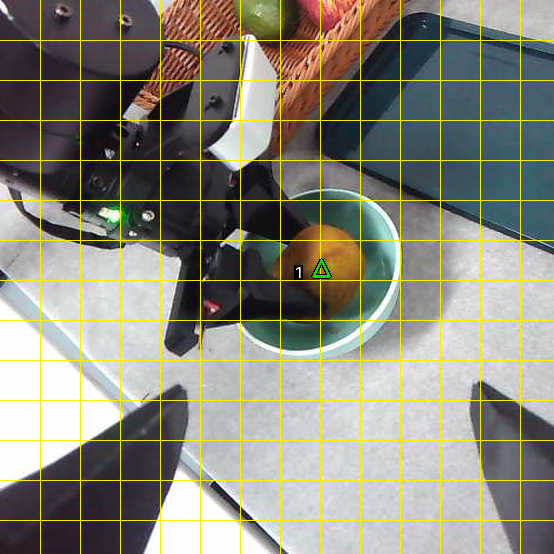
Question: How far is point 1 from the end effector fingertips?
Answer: 19.3 cm

